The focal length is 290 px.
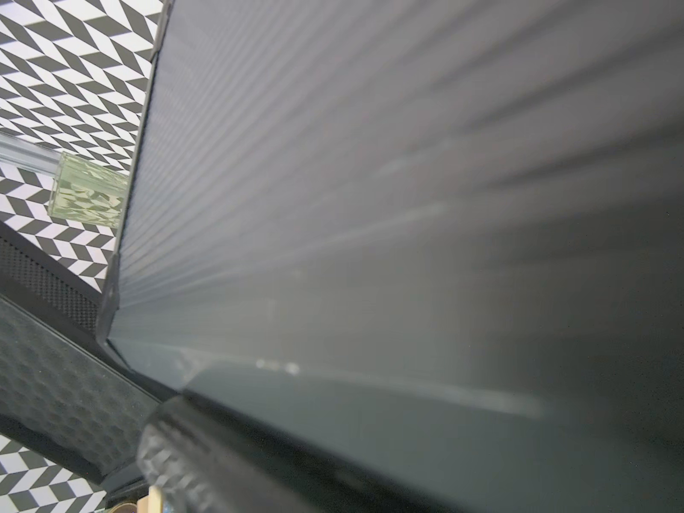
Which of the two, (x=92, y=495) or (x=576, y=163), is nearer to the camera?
(x=576, y=163)

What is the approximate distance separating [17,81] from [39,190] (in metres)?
0.196

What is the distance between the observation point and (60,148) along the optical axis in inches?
17.19

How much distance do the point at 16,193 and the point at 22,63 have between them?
233 mm

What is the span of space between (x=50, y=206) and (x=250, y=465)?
0.509 m

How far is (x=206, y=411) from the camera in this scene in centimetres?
7.2

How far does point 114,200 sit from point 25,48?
0.170 metres

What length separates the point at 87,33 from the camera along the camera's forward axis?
0.277m

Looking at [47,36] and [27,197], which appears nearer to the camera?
[47,36]

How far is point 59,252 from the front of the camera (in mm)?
458

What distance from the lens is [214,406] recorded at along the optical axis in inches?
2.72

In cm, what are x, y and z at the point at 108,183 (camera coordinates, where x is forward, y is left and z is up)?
(39.2, 33.4, 9.7)

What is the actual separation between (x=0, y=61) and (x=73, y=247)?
270 millimetres

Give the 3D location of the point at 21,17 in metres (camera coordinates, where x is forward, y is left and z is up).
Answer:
(0.262, 0.309, 0.214)

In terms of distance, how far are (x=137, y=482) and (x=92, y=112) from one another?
0.423 meters

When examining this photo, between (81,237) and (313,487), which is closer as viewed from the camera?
(313,487)

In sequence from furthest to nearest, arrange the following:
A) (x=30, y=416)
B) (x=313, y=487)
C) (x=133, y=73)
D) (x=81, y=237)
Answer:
1. (x=81, y=237)
2. (x=133, y=73)
3. (x=30, y=416)
4. (x=313, y=487)

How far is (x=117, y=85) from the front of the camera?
0.332 meters

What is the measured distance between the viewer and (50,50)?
0.948 feet

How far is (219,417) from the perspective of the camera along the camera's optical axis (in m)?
0.069

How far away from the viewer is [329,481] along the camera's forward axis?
0.172 feet

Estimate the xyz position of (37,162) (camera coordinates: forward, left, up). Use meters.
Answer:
(0.430, 0.485, 0.139)

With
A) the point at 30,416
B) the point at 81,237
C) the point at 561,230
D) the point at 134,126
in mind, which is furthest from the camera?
the point at 81,237
